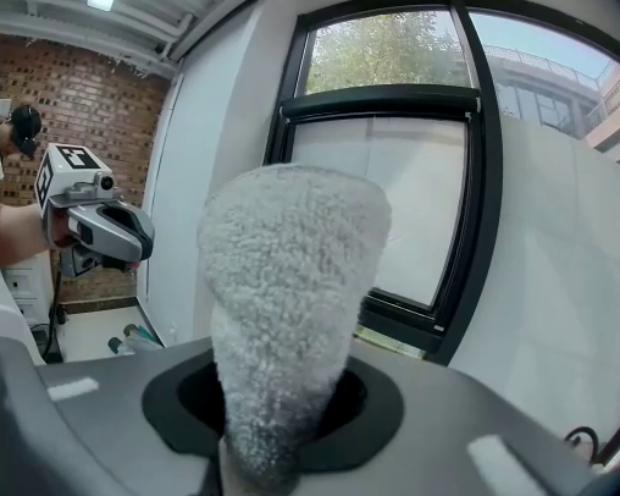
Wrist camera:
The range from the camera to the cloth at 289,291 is 6 cm.
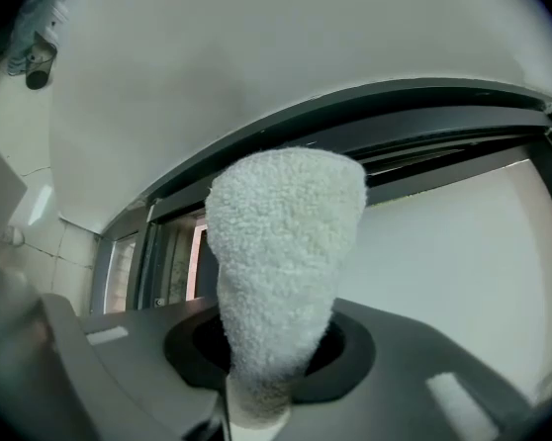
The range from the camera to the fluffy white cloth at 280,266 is 6 cm.
